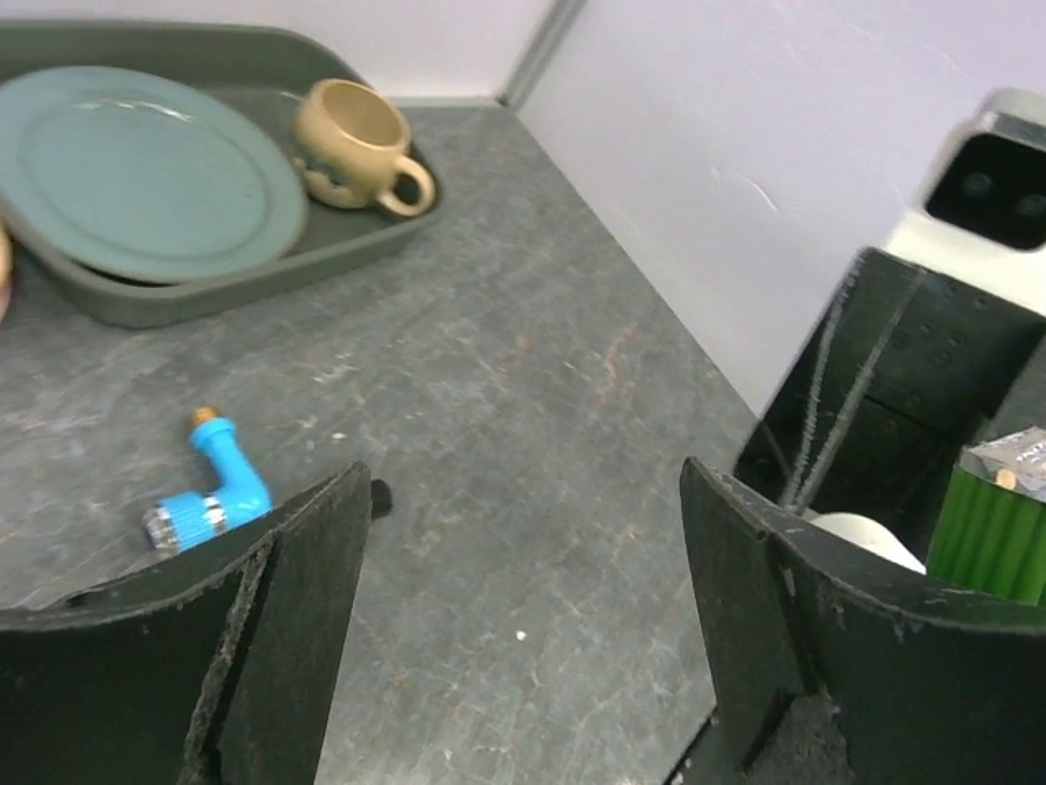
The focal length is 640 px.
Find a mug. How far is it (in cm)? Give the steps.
Location: (350, 134)
Endpoints: (358, 207), (374, 90)
Size in pixels = sqrt((374 - 358)^2 + (207 - 90)^2) = 118 px
Real size: about 10.9 cm
Distance from the camera = focal length * real size / size in pixels = 640 * 10.9 / 118 = 59.1 cm
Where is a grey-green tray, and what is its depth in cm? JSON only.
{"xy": [259, 69], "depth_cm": 61.8}
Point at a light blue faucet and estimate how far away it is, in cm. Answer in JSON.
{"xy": [183, 522], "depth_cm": 36.4}
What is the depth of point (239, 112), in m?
0.60
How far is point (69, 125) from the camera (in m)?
0.47
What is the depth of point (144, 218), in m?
0.47
